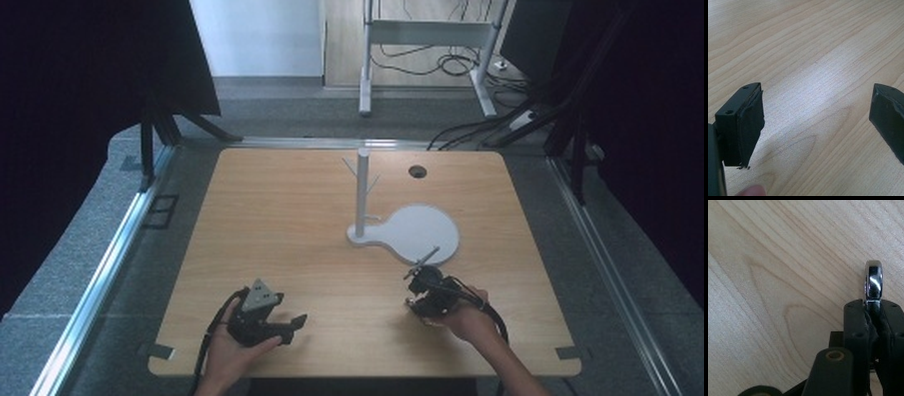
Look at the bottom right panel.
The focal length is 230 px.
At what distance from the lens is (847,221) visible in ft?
0.364

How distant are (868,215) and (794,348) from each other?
7.4cm

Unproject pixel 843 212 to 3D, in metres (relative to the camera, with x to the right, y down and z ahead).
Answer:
(0.018, -0.042, 0.111)

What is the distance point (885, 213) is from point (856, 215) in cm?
1.4

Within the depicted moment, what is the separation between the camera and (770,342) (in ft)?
0.389

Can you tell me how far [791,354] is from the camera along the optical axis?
0.116 meters

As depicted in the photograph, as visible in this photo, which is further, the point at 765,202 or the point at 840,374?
the point at 765,202

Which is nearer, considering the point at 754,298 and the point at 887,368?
the point at 887,368

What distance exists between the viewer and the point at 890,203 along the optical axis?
0.349 feet

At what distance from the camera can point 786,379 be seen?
0.382 ft

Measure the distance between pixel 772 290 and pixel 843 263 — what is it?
37 millimetres

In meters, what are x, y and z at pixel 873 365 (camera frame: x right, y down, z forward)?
(0.027, 0.027, 0.087)

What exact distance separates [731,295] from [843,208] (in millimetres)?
70

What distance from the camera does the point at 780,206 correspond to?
4.67 inches

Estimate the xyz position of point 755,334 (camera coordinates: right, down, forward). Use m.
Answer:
(-0.024, 0.018, 0.120)

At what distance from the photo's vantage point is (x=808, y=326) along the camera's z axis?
11.4cm

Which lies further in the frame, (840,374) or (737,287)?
(737,287)

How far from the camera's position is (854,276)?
0.110 meters

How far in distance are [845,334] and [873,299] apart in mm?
18

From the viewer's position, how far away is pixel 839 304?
4.37 inches

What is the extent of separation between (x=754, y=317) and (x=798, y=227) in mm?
49
